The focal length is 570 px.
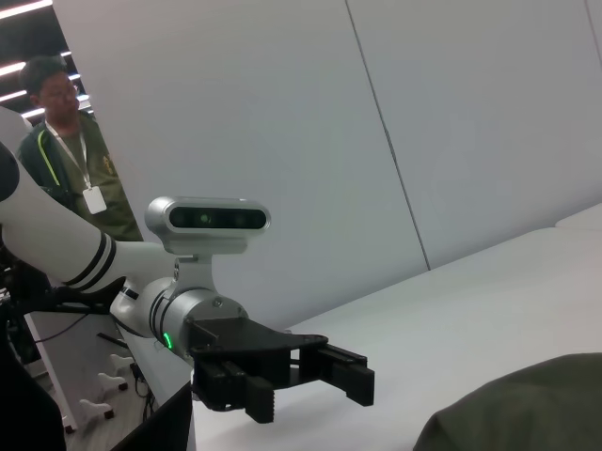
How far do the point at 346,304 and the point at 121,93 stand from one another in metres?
0.44

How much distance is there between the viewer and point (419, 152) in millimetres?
892

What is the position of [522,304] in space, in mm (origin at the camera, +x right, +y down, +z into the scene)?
(229, 83, 612)

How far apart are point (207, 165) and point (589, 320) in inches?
21.34

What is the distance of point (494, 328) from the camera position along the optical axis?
57.7cm

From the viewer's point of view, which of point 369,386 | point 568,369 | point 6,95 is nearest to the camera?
point 369,386

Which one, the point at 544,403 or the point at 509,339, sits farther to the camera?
the point at 509,339

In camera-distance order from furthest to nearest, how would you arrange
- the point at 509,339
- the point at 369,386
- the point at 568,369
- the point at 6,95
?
the point at 6,95 → the point at 509,339 → the point at 568,369 → the point at 369,386

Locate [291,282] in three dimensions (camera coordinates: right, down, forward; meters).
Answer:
(-0.025, 0.085, 0.874)

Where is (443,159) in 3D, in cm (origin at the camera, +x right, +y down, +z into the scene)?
(21.4, -10.7, 89.8)

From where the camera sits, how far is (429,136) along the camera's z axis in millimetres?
893

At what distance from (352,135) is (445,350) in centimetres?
41.3

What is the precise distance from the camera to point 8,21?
3264 millimetres

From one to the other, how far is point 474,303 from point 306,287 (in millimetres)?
287

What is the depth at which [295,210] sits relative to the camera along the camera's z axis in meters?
0.87

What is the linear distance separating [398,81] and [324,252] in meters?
0.29

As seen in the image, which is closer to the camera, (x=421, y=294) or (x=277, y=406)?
(x=277, y=406)

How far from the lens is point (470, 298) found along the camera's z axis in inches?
27.11

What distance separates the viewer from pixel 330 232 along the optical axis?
0.88 metres

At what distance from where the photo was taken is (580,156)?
3.058 feet

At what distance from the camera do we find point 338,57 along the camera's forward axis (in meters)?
0.86

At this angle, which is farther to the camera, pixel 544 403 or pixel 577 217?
pixel 577 217

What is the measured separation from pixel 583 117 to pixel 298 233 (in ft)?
1.64
